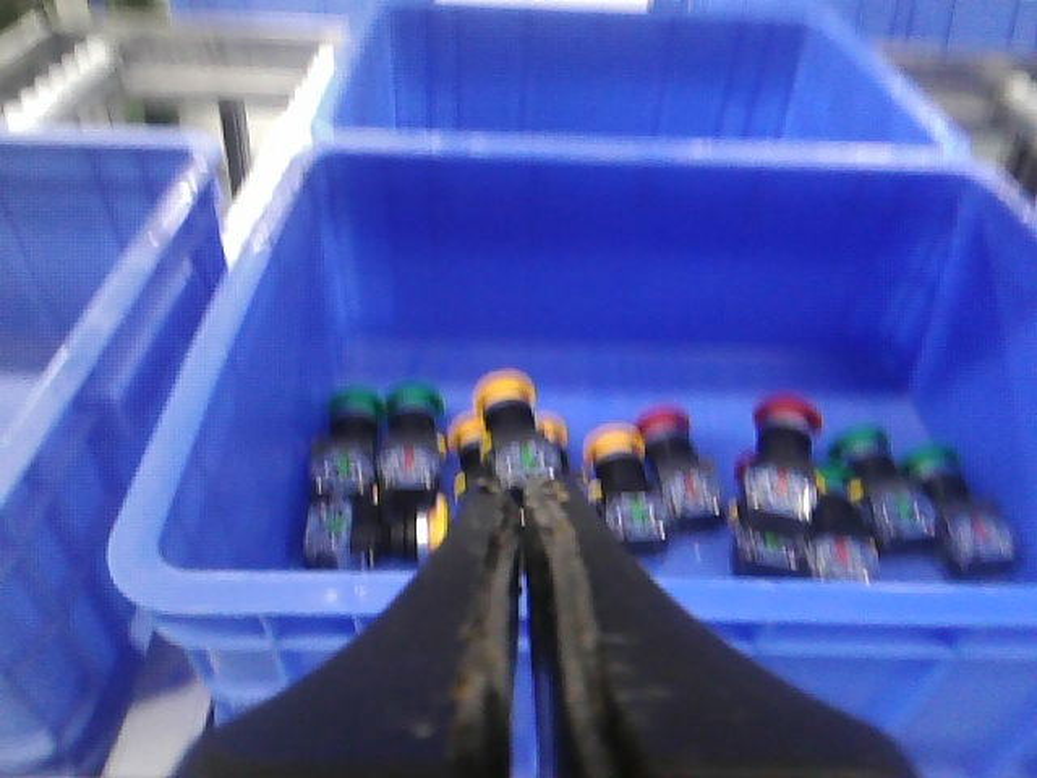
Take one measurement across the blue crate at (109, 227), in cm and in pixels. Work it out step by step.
Physical size ≈ 33.4 cm
Edge pixels: (112, 133), (112, 738)
Size in the image = 738 − 133 = 605 px
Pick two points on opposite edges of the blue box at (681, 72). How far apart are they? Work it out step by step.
Physical size ≈ 42.2 cm
Edge pixels: (350, 56), (910, 84)
Size in the image = √((910 − 350)² + (84 − 56)²) = 561 px
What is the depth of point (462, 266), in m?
0.537
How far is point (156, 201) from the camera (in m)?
0.502
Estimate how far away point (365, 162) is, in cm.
48.6
